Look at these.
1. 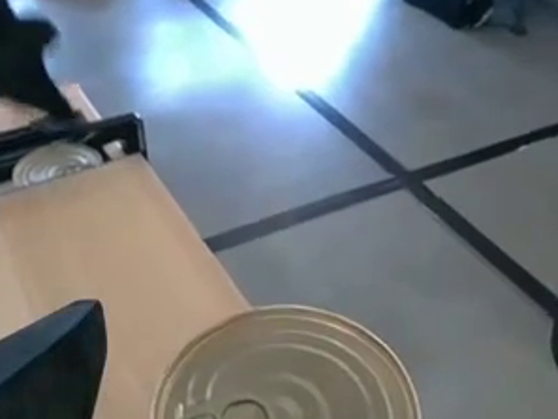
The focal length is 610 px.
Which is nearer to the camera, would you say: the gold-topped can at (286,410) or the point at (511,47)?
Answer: the gold-topped can at (286,410)
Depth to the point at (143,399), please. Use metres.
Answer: 0.30 m
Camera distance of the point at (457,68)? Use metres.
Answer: 2.77 m
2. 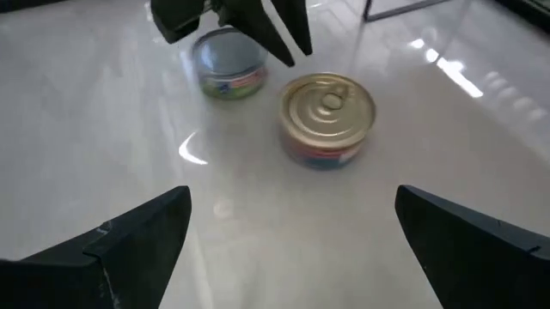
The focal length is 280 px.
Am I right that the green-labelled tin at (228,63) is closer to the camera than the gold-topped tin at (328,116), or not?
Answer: nope
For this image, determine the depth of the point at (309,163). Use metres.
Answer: 0.27 m
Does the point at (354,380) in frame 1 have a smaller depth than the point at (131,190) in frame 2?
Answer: yep
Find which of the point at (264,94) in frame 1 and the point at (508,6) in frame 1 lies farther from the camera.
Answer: the point at (508,6) in frame 1
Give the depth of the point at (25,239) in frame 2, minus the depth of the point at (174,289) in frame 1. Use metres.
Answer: -0.11 m
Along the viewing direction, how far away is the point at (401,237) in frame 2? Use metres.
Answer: 0.23 m
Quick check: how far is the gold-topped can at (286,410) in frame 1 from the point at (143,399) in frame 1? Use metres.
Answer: 0.12 m
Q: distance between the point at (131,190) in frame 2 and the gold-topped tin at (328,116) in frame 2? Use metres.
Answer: 0.19 m
